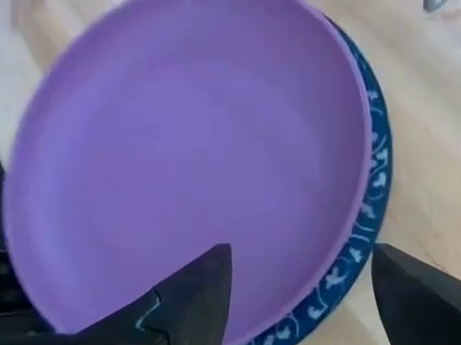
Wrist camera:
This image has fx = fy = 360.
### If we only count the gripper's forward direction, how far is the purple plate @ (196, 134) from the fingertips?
About 108 millimeters.

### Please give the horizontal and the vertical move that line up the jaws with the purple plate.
58 millimeters left and 17 millimeters up should do it.

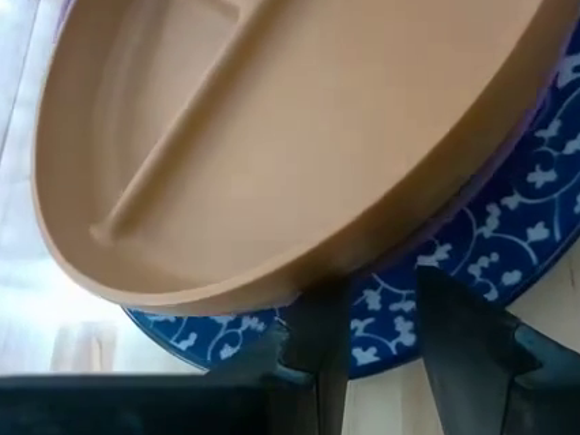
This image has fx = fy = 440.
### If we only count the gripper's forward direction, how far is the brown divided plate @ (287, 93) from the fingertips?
About 34 millimeters.

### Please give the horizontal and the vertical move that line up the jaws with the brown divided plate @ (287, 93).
27 millimeters left and 42 millimeters up should do it.

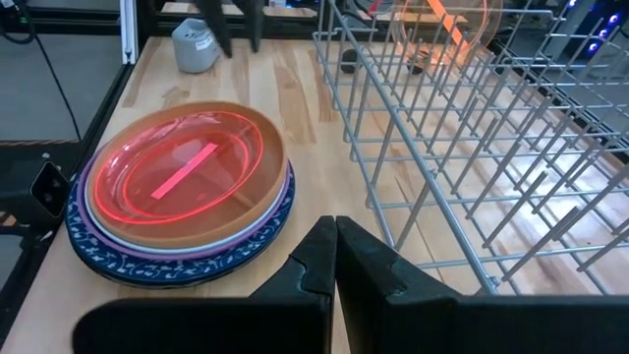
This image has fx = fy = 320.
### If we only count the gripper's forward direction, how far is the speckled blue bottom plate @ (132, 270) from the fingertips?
About 113 millimeters.

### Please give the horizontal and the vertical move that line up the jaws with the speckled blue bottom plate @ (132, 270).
154 millimeters left and 103 millimeters down should do it.

